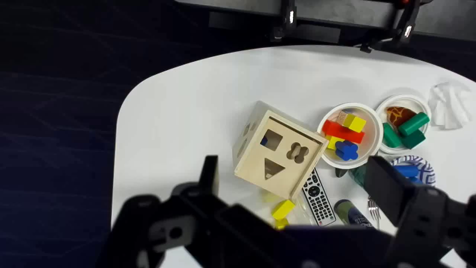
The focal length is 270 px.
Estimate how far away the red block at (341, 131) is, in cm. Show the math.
Physical size ≈ 9.7 cm
Edge pixels: (323, 126), (362, 137)
Size in pixels = √((362 − 323)² + (137 − 126)²) = 41 px
Distance from the camera = focal length × physical size ÷ size in pixels = 270 × 9.7 ÷ 41 = 63.9 cm
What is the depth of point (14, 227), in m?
1.50
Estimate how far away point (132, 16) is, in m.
1.25
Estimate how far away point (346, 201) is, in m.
0.71
